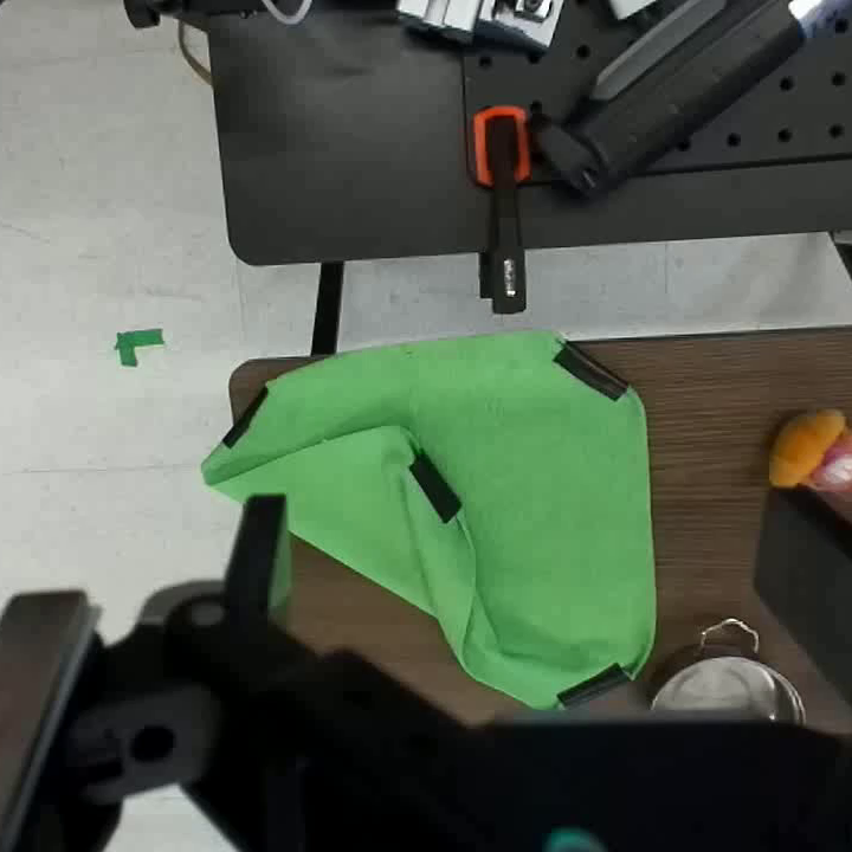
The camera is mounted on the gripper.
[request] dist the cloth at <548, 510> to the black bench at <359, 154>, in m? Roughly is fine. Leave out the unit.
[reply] 0.25
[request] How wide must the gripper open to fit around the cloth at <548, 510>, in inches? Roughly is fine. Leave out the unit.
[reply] 11
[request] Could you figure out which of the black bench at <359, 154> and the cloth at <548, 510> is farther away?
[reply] cloth
